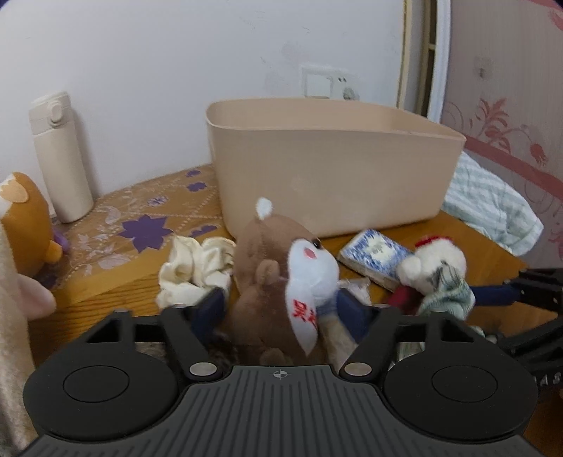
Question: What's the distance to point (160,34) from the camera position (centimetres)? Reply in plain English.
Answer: The z-distance from the camera to point (160,34) is 27.6 cm.

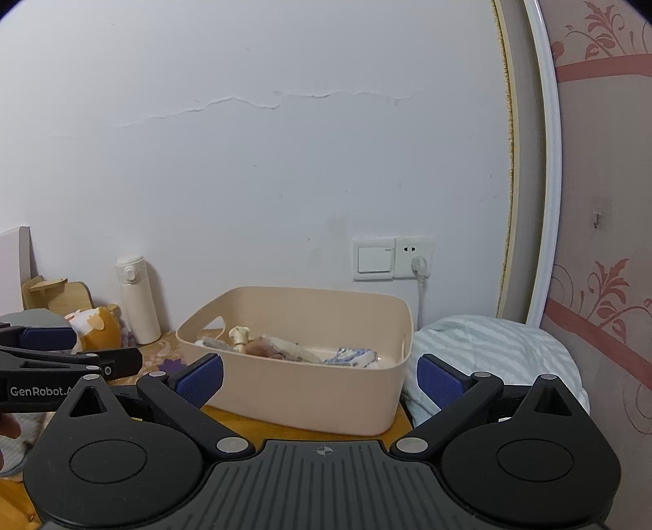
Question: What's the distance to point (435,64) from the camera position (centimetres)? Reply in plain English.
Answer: The z-distance from the camera to point (435,64) is 47.5 cm.

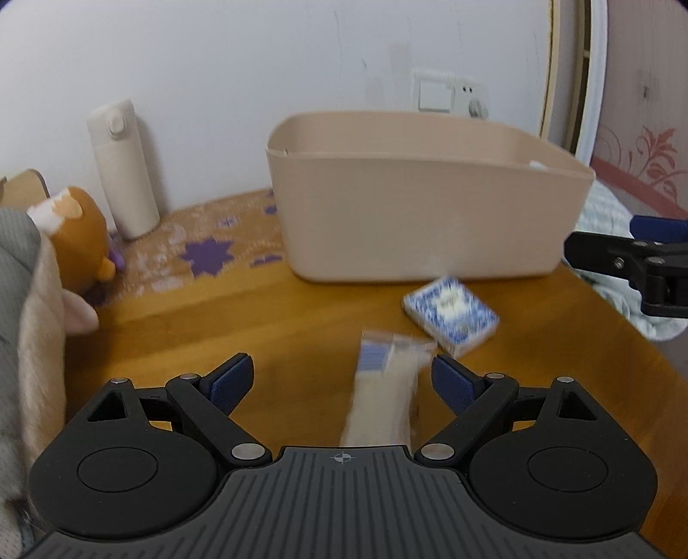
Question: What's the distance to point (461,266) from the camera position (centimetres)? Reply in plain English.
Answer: The z-distance from the camera to point (461,266) is 25.8 cm.

